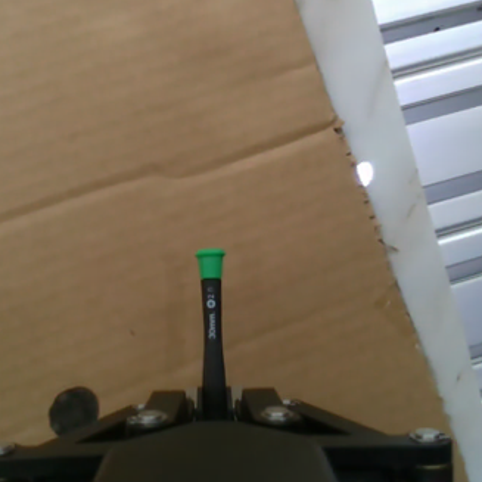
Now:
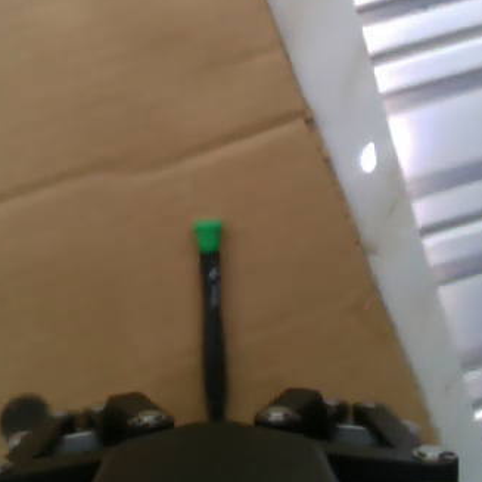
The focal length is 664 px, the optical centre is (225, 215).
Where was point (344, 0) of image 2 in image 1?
[368, 19]
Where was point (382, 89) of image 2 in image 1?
[402, 101]
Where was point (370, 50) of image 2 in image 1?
[391, 66]
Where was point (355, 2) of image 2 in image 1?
[378, 21]
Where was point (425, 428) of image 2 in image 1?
[438, 415]
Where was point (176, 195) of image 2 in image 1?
[215, 197]
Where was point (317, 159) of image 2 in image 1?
[345, 166]
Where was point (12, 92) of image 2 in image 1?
[62, 98]
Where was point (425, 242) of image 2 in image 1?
[441, 242]
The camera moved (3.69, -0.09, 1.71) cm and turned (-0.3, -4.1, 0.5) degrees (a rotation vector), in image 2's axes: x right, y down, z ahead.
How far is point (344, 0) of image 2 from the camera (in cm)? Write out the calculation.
Same point in image 1: (368, 19)
Lens distortion: small
Corrected for the turn = (368, 19) rotated by (0.3, 4.1, -0.5) degrees = (417, 10)
Disparity in x = 417 - 344 = 73 px
Pixels from centre = 417 - 225 = 192 px
Depth = (focal length · move right - pixels from centre · move ahead) / disparity = (664 · 3.69 - 192 · 1.71) / 73 = (2450.16 - 328.32) / 73 = 2121.84 / 73 = 29.1 cm
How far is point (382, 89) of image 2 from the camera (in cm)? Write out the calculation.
Same point in image 1: (402, 101)
Lens distortion: small
Corrected for the turn = (402, 101) rotated by (0.3, 4.1, -0.5) degrees = (453, 93)
Disparity in x = 453 - 382 = 71 px
Pixels from centre = 453 - 225 = 228 px
Depth = (focal length · move right - pixels from centre · move ahead) / disparity = (664 · 3.69 - 228 · 1.71) / 71 = (2450.16 - 389.88) / 71 = 2060.28 / 71 = 29.0 cm
